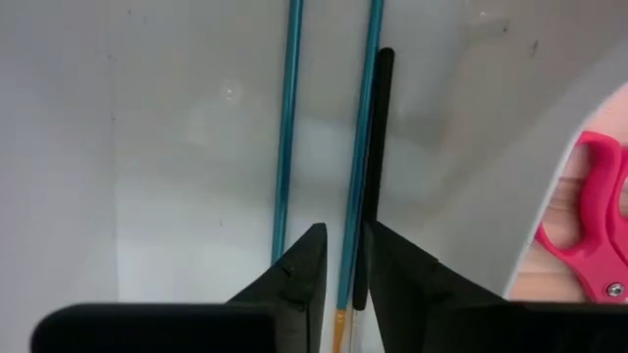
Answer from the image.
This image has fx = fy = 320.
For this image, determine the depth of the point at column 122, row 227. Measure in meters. It's about 0.138 metres away.
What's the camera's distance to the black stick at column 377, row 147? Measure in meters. It's roughly 0.121 metres from the lens.
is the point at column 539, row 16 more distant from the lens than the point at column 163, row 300 no
